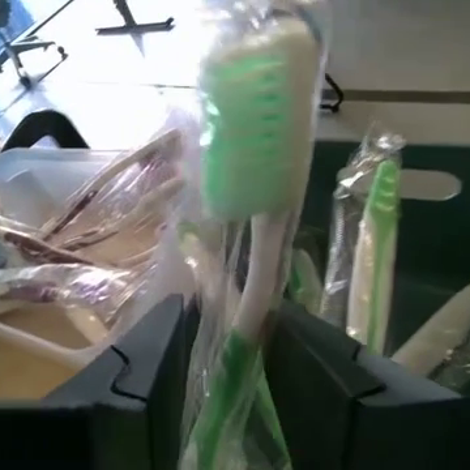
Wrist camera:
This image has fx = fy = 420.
Prompt: Before grasping the toothbrush @ (441, 334), should you move the gripper right?
Response: yes

Prompt: How far should I advance the hand so its fingertips are level with the toothbrush @ (441, 334)?
Response: 4.0 cm

